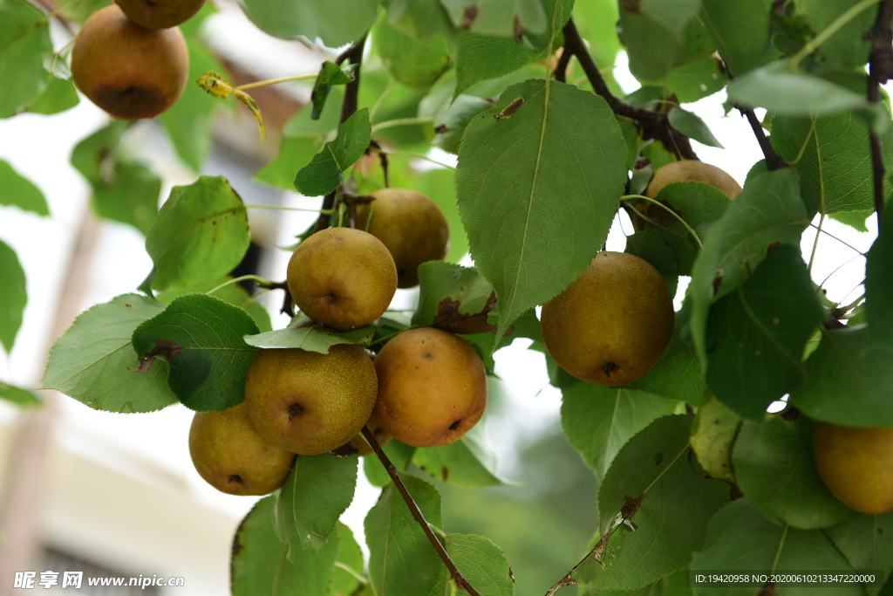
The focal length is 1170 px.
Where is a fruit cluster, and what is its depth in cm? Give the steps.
Location: (347, 376)
Endpoints: (243, 494), (446, 226)
Size in the image = sqrt((446 - 243)^2 + (494 - 226)^2) = 336 px
True size: about 12.0 cm
Depth = focal length * true size / size in the image = 1170 * 12.0 / 336 = 41.8 cm
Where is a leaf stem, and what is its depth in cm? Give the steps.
Location: (670, 212)
Endpoints: (624, 195), (703, 245)
Size in the image = sqrt((703 - 624)^2 + (245 - 195)^2) = 93 px
True size: about 3.2 cm
Depth = focal length * true size / size in the image = 1170 * 3.2 / 93 = 40.3 cm
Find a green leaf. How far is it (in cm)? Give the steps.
Location: (538, 190)
Endpoints: (501, 335), (560, 83)
Size in the image = sqrt((560 - 501)^2 + (335 - 83)^2) = 259 px
True size: about 8.7 cm
Depth = focal length * true size / size in the image = 1170 * 8.7 / 259 = 39.3 cm
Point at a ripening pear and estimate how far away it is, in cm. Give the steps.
Location: (610, 320)
Endpoints: (563, 368), (657, 270)
Size in the image = sqrt((657 - 563)^2 + (368 - 270)^2) = 136 px
True size: about 4.7 cm
Depth = focal length * true size / size in the image = 1170 * 4.7 / 136 = 40.4 cm
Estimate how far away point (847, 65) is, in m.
0.344
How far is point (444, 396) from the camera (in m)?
0.418
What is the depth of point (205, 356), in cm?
41.5
